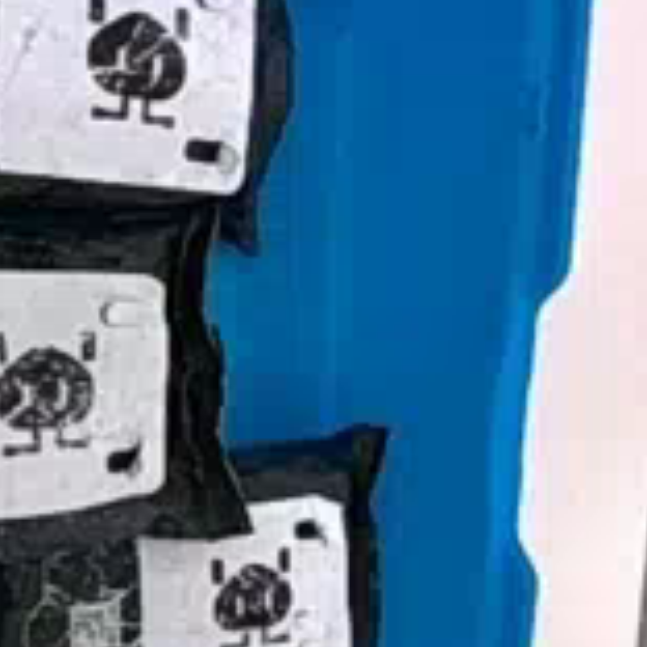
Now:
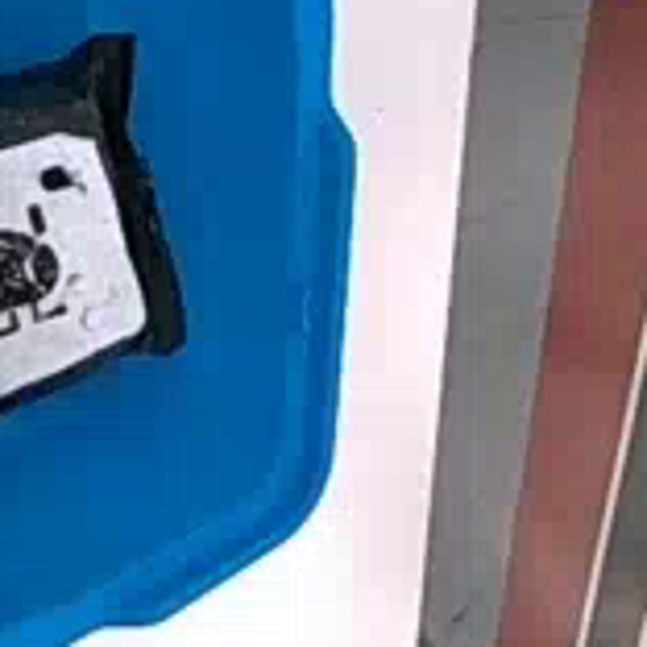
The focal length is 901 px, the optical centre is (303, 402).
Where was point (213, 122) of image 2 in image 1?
[414, 545]
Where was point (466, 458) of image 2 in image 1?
out of view
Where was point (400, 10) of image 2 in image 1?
[588, 411]
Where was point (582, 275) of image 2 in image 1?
out of view
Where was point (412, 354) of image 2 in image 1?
out of view
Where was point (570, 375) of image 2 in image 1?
out of view
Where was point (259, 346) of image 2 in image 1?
out of view
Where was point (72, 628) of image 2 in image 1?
out of view
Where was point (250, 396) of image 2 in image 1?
out of view
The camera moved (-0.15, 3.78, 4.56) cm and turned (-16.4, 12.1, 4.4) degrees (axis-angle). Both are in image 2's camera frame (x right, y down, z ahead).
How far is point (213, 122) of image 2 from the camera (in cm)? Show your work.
In image 1: (414, 545)
Lens distortion: small
With the camera's turn undone = (414, 545) rotated by (16.4, -12.1, -4.4) degrees = (222, 283)
Shift in y = 283 - 122 = 161 px
Pixels from centre = 283 - 402 = -119 px
Depth = (focal length * move down - pixels from centre * move ahead) / shift = (901 * 3.78 - (-119) * 4.56) / 161 = (3405.78 - (-542.64)) / 161 = 3948.42 / 161 = 24.5 cm
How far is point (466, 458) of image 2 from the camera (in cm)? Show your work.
In image 1: out of view, so can't triangulate
Depth ≈ 241.1 cm
